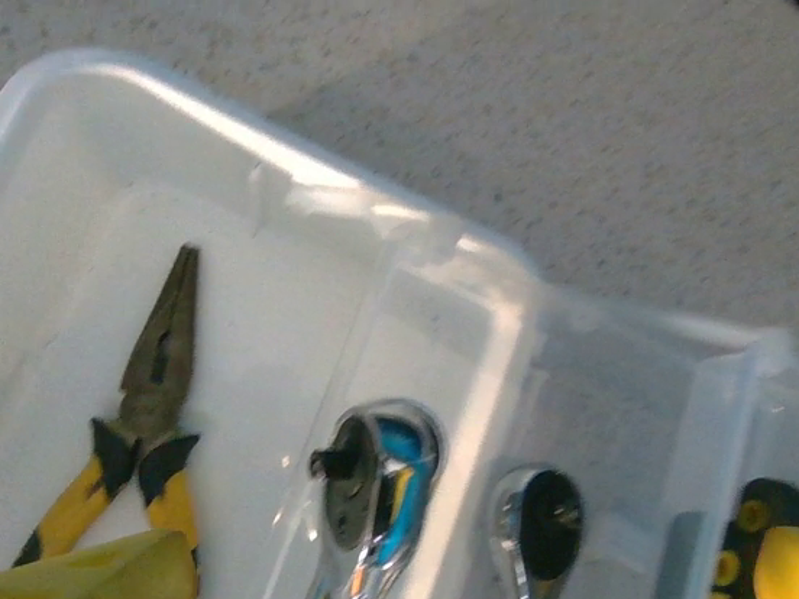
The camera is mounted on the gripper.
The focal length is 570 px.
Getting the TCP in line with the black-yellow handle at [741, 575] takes 65 mm to the right and 36 mm down.
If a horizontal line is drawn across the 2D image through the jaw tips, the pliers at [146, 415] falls above it.
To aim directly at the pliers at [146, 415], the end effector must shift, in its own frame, down.
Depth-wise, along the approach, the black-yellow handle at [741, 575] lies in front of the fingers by 29 mm.
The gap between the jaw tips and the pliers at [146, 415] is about 147 mm.
